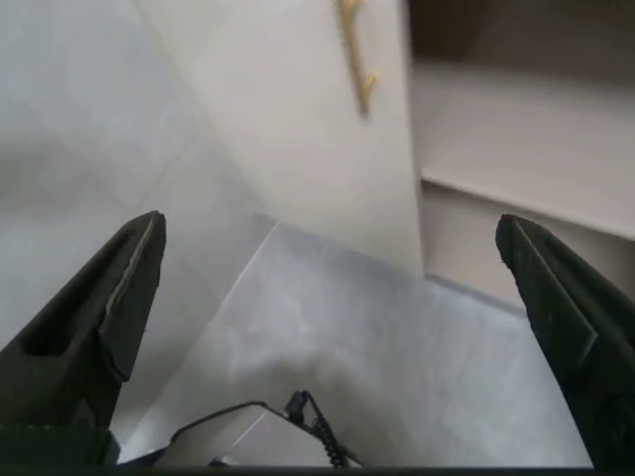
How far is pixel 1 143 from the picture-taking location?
546mm

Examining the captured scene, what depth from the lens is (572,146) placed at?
1.872 feet

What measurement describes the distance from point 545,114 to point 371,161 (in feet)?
0.815

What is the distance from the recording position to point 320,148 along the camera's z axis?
649 mm

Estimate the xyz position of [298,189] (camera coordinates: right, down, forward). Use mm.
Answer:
(-37, -90, 815)

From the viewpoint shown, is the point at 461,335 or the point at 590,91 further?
the point at 461,335

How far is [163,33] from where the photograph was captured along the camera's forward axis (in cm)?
60.9

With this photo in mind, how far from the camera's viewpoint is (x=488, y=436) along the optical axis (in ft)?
2.588

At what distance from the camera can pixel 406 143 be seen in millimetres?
540

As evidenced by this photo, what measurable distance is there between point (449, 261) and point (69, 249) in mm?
658

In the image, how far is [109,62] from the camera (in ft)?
2.032

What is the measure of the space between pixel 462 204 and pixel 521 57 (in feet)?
0.930

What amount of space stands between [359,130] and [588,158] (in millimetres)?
289

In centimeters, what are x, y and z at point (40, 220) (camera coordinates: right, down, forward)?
(-41.0, -2.6, 62.5)

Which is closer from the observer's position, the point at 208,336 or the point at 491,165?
the point at 491,165

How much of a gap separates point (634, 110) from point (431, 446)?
62.7 cm

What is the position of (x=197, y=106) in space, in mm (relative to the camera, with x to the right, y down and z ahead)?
(-211, -232, 756)

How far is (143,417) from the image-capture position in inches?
38.47

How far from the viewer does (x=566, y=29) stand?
691mm

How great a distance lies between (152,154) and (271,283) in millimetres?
440
